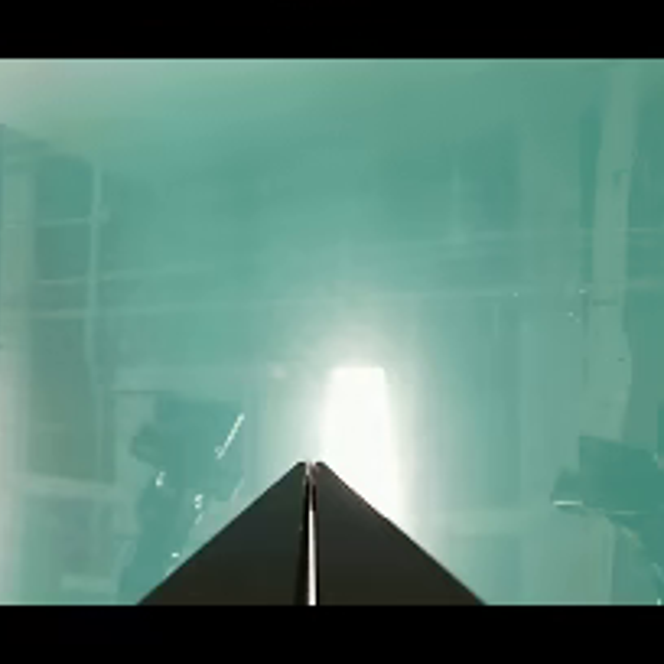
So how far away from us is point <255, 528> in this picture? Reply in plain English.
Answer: Estimated at 5.0 inches.
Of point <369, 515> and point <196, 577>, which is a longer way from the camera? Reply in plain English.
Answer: Point <369, 515> lies farther out.
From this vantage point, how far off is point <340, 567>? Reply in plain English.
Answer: Depth: 4.9 inches.
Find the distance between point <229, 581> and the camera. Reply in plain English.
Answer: Point <229, 581> sits about 4.2 inches away.
